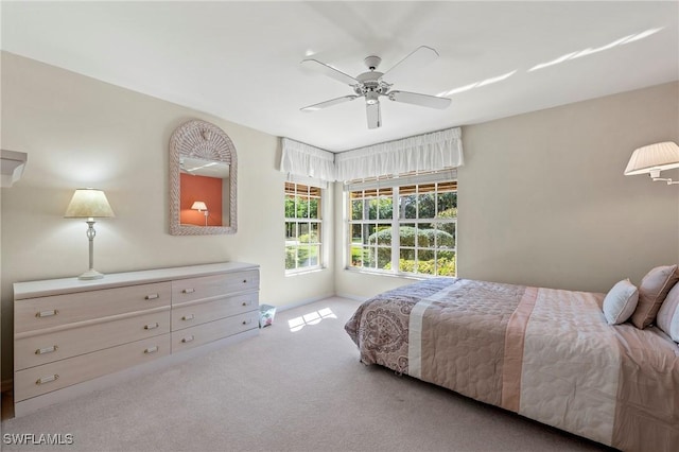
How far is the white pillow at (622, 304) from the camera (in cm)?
195.7
